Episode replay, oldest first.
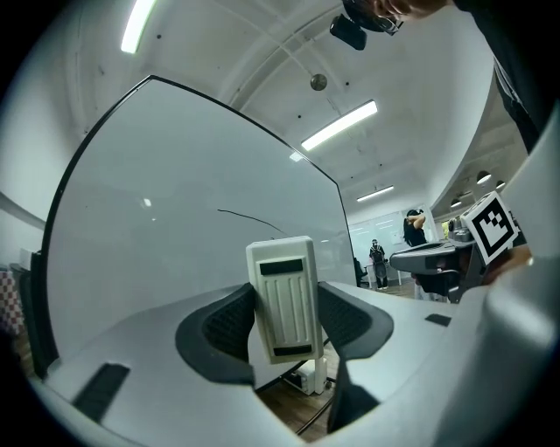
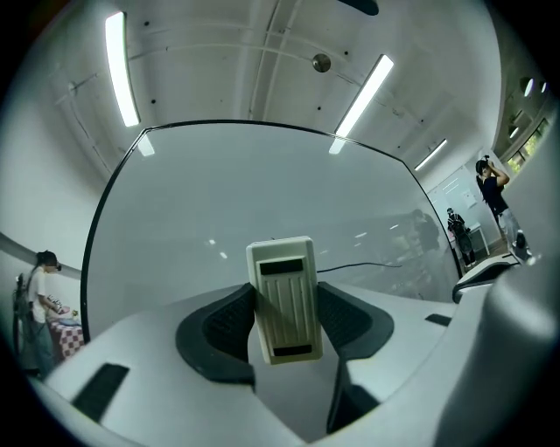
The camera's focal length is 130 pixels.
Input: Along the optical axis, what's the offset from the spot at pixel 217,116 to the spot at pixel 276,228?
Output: Depth difference is -1.35 meters.
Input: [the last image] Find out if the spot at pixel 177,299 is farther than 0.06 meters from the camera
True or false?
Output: true
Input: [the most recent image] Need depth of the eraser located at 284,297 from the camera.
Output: 0.10 meters.
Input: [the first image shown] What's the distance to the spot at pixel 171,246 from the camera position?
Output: Roughly 0.21 meters.
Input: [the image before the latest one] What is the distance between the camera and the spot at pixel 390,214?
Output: Maybe 4.40 meters.
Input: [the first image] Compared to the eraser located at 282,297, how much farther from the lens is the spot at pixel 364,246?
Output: Around 4.80 meters deeper.
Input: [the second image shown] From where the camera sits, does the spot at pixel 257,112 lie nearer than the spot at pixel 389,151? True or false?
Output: true
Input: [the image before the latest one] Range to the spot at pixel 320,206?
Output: 0.68 meters from the camera.
